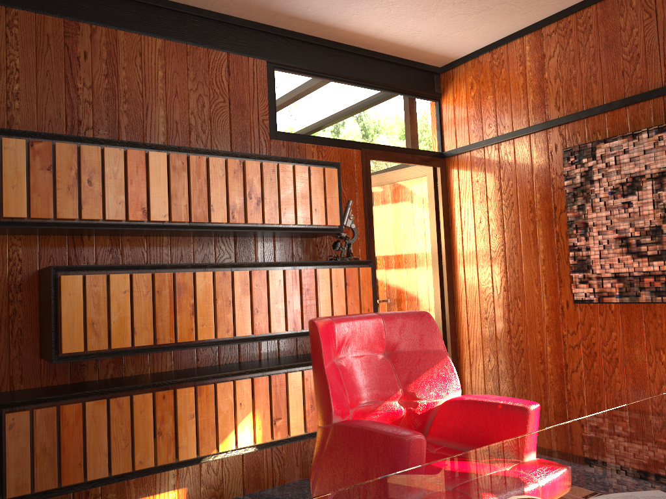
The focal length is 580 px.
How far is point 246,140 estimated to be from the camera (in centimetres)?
319

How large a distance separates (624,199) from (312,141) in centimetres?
173

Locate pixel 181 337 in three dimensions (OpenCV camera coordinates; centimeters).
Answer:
(-67, 39, 257)

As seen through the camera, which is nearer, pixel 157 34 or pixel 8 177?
pixel 8 177

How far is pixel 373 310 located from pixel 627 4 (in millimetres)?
2088

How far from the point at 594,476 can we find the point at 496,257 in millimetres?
2553

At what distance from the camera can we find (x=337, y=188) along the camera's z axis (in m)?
3.12

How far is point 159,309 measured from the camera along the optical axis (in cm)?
252

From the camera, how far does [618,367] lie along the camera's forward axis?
3048 millimetres

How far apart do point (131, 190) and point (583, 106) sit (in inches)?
95.9

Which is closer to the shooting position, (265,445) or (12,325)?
(12,325)

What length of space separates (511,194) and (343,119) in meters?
1.15

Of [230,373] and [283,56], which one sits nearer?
[230,373]

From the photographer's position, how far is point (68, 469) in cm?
227

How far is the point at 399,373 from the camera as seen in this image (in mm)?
2218

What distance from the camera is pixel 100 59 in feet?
9.10

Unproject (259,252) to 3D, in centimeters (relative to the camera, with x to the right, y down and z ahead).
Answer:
(-40, 2, 318)

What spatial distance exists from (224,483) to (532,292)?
2062 millimetres

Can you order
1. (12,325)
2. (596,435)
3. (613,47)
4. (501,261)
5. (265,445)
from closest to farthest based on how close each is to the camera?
(596,435) → (12,325) → (265,445) → (613,47) → (501,261)

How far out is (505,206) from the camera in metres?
3.64

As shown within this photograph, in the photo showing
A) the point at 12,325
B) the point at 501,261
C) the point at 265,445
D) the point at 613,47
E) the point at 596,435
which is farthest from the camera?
the point at 501,261

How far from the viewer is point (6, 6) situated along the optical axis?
2.56m

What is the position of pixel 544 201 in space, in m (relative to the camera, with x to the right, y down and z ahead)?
(1.25, -0.28, 3.41)
